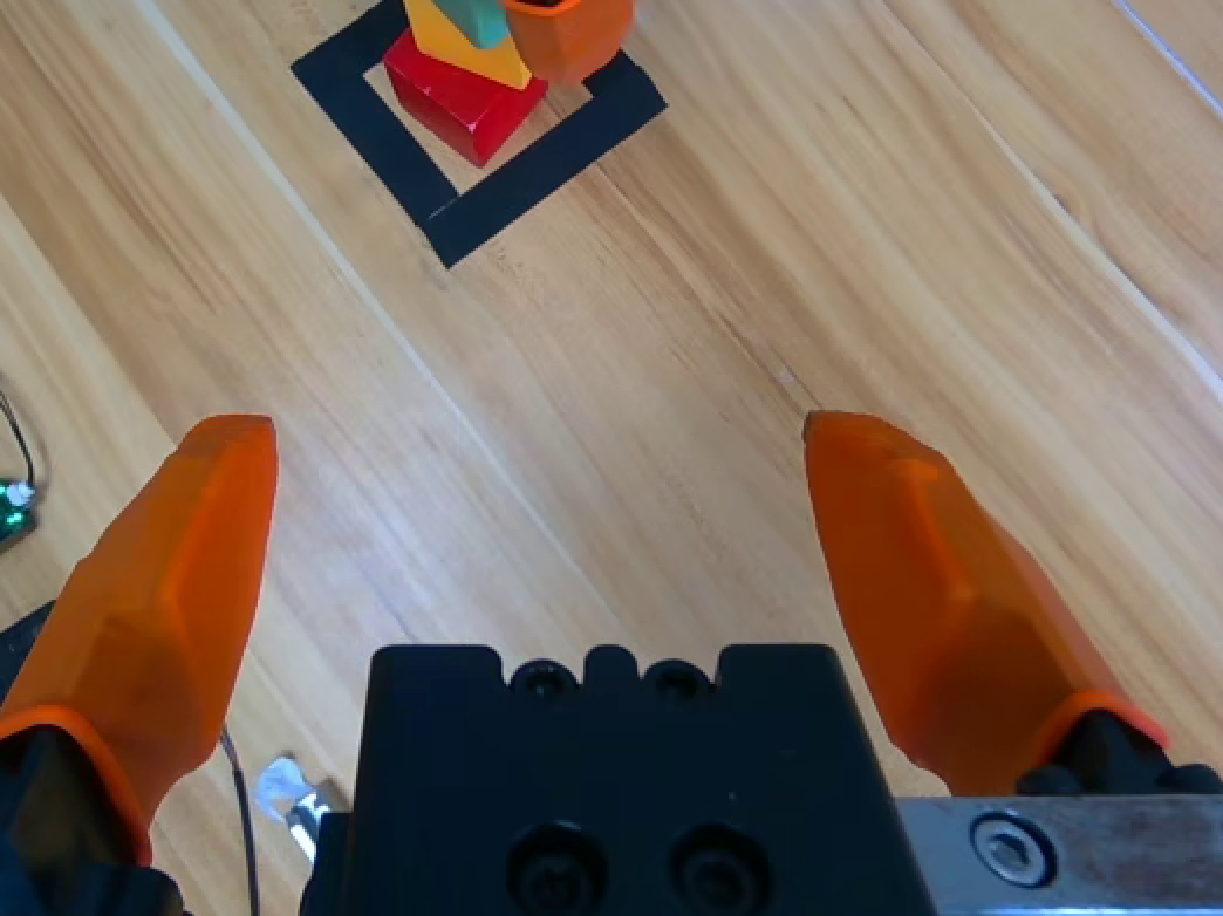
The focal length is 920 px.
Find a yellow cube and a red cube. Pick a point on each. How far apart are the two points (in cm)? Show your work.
Yellow cube: pixel (436, 40), depth ≈ 29.4 cm
Red cube: pixel (472, 111), depth ≈ 30.3 cm
Offset across the image ≈ 2.3 cm
Depth offset = 30.3 − 29.4 = 0.9 cm
Distance = √(offset across the image² + depth offset²) = √(2.3² + 0.9²) = 2.5 cm
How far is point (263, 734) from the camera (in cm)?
32.5
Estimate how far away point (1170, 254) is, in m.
0.324
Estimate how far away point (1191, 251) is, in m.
0.324
